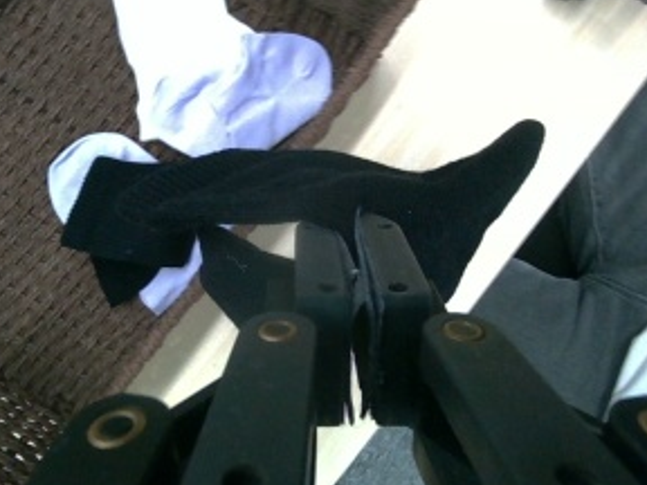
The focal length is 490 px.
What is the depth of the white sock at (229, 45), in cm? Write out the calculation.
Physical size ≈ 13.1 cm
Edge pixels: (129, 58), (303, 37)
Apparent size = √((303 - 129)² + (58 - 37)²) = 175 px
Depth = focal length · physical size / apparent size = 490 · 13.1 / 175 = 36.7 cm
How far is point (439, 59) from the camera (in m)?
0.391
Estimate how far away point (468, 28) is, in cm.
39.1
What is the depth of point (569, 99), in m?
0.401
